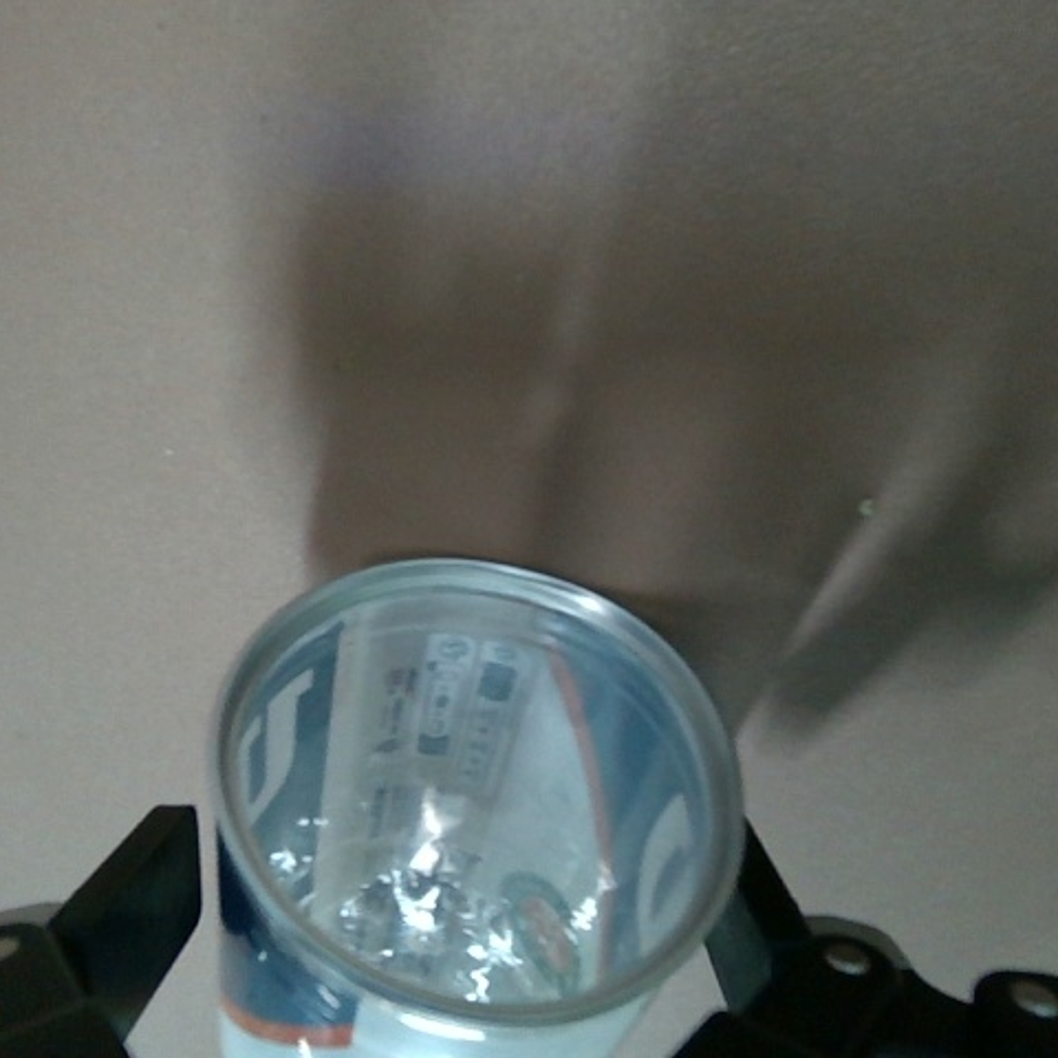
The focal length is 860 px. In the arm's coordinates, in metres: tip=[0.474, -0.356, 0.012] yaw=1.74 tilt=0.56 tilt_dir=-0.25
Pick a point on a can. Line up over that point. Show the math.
Can: pixel (477, 772)
Where the gripper would land: (451, 861)
Offset right in the image ≈ 0.005 m
Offset up in the image ≈ 0.023 m
Image right, in the arm's axes = (cos(yaw), sin(yaw)) = (cos(1.74), sin(1.74)) = (-0.168, 0.986)
Image up, in the arm's axes = (-sin(yaw), cos(yaw)) = (-0.986, -0.168)
Move = offset right * image right + offset up * image up = 0.005 * (-0.168, 0.986) + 0.023 * (-0.986, -0.168) = (-0.024, 0.001) m
New position = tip + move = (0.474, -0.356) + (-0.024, 0.001) = (0.450, -0.355) m
Distance to move = sqrt((-0.024)^2 + 0.001^2) = 0.024 m
Already lined up (within 0.02 m)? 0.024 >= 0.02, so no
